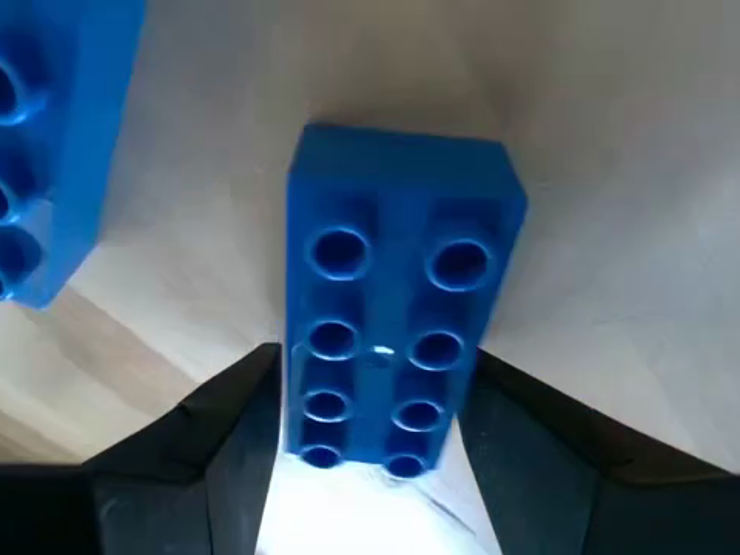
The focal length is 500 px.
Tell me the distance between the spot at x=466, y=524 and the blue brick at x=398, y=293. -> My estimate is 11.1 cm.
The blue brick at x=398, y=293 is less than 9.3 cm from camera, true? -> yes
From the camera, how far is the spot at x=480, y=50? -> The spot at x=480, y=50 sits about 7.2 cm away.
